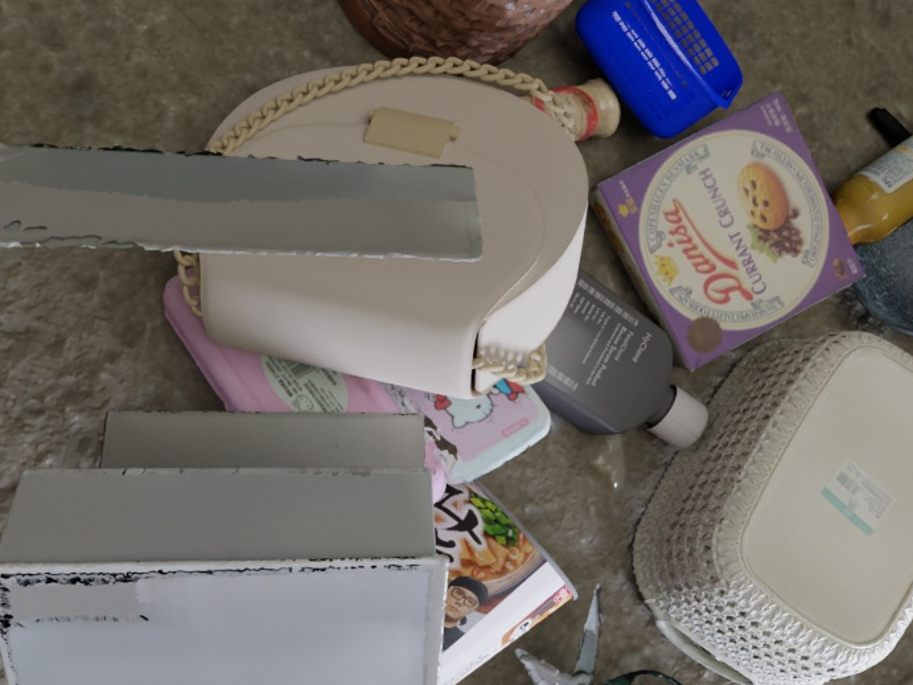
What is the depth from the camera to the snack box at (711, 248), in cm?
84.2
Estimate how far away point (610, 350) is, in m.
0.79
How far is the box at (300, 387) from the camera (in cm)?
69.5
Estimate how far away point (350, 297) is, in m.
0.64
